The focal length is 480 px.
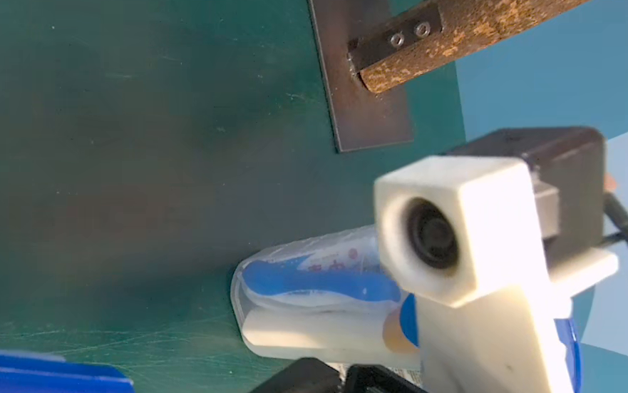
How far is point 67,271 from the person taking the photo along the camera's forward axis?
8.44 inches

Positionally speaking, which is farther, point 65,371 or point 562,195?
point 562,195

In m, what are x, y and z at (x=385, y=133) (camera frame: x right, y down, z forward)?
(0.060, -0.053, 0.499)

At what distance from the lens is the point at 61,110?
22.6 cm

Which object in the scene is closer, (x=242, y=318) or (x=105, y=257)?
(x=105, y=257)

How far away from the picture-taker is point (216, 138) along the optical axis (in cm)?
31.5

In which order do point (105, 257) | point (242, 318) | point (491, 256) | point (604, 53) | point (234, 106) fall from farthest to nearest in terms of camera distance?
point (604, 53), point (234, 106), point (242, 318), point (105, 257), point (491, 256)

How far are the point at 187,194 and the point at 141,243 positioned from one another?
45 millimetres

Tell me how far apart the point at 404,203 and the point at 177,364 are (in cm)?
18.0

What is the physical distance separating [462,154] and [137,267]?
0.174 meters

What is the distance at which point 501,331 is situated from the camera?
0.137m

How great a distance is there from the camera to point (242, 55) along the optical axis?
13.69 inches

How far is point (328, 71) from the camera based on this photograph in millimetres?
433

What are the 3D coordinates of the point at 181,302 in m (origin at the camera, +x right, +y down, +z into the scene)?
(-0.078, 0.059, 0.271)

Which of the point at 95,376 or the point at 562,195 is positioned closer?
the point at 95,376

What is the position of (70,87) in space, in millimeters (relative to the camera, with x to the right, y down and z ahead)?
(-126, -54, 232)

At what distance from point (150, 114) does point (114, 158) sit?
0.124 ft

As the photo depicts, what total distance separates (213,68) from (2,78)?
14.4cm

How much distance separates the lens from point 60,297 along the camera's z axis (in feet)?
0.685

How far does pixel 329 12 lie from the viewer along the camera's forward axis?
448mm

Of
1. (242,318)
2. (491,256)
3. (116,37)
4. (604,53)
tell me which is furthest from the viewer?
(604,53)

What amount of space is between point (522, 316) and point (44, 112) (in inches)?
8.34

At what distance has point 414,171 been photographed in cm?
14.2
